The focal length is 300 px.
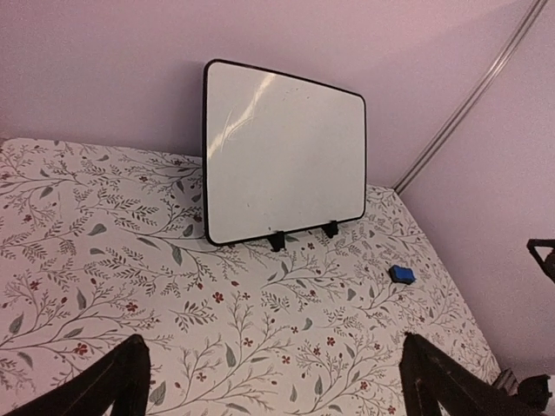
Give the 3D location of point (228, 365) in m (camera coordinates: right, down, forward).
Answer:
(-0.064, 0.207, 0.350)

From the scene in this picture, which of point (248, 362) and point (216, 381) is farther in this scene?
point (248, 362)

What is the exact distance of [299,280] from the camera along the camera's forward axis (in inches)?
20.12

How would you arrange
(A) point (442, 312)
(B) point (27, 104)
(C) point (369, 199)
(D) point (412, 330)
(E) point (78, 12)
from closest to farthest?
(E) point (78, 12) < (B) point (27, 104) < (D) point (412, 330) < (A) point (442, 312) < (C) point (369, 199)

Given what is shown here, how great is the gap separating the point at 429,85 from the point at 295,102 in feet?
1.440

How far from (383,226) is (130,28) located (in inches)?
29.05

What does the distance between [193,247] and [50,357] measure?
273 mm

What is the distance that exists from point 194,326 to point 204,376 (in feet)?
0.234

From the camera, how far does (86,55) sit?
0.378m

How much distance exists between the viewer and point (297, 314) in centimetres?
45.7

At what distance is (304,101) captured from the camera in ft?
1.759

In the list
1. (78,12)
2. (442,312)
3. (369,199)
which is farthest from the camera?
(369,199)

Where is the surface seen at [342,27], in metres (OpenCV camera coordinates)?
(0.128, -0.354, 0.498)

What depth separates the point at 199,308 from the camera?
0.389 meters

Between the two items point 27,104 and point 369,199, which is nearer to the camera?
point 27,104

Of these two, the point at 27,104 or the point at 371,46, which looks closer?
the point at 27,104

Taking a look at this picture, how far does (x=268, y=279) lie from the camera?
0.481 m

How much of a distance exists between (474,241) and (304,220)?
59.8cm

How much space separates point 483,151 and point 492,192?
131mm

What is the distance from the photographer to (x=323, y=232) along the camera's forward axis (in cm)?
63.3

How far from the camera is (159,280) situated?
38.8cm

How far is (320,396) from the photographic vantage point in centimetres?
36.9

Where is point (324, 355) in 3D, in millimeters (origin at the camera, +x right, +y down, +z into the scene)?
(73, 232, 423)
